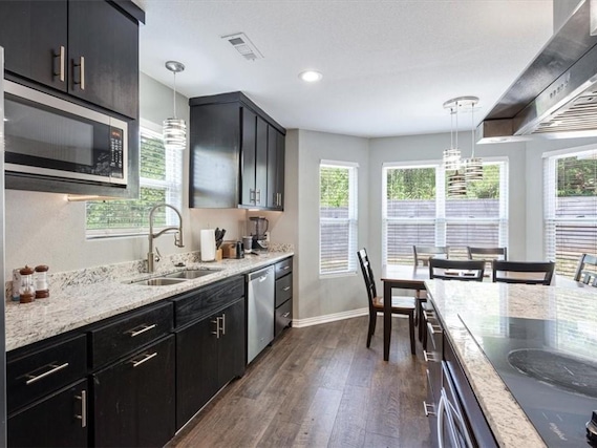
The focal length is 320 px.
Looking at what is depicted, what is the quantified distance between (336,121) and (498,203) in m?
2.39

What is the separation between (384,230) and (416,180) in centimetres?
81

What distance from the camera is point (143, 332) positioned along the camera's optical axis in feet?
5.29

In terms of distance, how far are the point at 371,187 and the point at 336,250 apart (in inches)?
42.0

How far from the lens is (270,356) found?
3178 mm

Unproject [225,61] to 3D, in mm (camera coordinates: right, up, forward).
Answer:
(-537, 1191, 2347)

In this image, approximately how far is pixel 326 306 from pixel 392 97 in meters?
2.69

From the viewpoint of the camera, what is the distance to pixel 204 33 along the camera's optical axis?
197 cm

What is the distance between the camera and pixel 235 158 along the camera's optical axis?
304 centimetres

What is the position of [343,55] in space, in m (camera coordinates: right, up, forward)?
(0.32, 1.19, 2.25)

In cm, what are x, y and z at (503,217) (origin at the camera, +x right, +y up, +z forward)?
(265, 8, 413)

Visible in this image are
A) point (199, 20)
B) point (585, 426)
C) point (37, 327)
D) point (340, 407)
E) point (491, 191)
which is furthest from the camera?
point (491, 191)

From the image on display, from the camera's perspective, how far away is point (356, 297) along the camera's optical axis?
178 inches

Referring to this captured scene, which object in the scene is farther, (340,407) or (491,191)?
(491,191)

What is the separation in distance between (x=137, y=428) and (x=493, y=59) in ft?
10.5

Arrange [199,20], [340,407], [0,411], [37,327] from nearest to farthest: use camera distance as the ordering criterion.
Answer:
1. [0,411]
2. [37,327]
3. [199,20]
4. [340,407]

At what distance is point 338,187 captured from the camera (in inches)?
176

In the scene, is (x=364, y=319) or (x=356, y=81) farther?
(x=364, y=319)

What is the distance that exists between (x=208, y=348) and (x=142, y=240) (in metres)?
0.98

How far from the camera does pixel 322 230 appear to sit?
14.2 ft

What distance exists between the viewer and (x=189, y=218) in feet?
10.1

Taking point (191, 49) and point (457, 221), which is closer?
point (191, 49)

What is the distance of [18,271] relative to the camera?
61.2 inches
